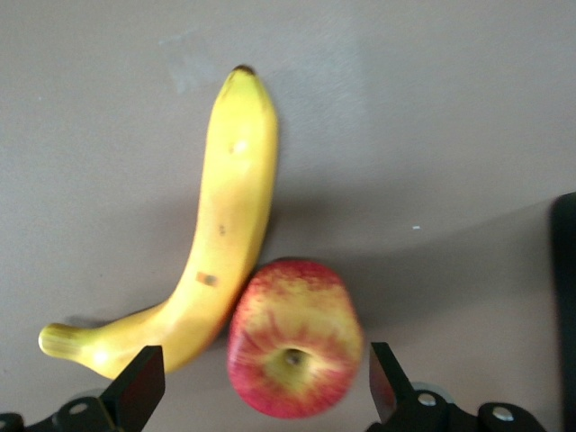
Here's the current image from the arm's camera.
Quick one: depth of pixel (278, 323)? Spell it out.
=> One hundred fifty-three millimetres.
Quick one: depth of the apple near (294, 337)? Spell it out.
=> One hundred fifty-three millimetres.
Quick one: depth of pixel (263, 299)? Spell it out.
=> One hundred sixty-one millimetres.
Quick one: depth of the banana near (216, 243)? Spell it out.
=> One hundred seventy-three millimetres.
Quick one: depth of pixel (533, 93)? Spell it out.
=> One hundred ninety-five millimetres.
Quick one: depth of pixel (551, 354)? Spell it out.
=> Two hundred twenty-six millimetres.
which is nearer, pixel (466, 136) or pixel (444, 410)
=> Pixel (444, 410).
